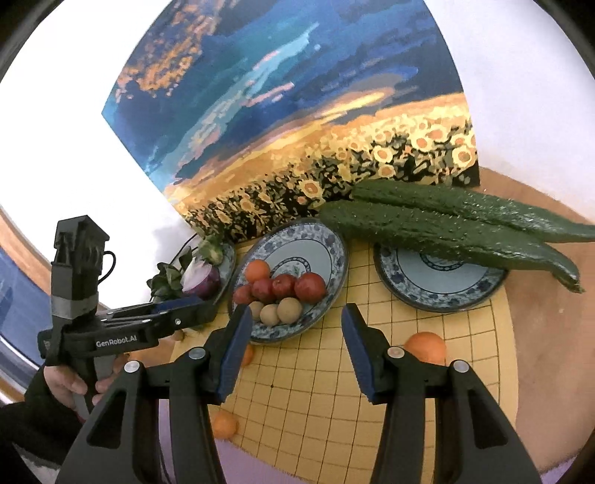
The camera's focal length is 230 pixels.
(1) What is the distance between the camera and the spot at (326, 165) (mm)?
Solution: About 260 millimetres
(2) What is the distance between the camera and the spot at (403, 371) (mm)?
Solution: About 63 millimetres
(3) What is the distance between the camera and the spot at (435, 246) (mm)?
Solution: About 161 millimetres
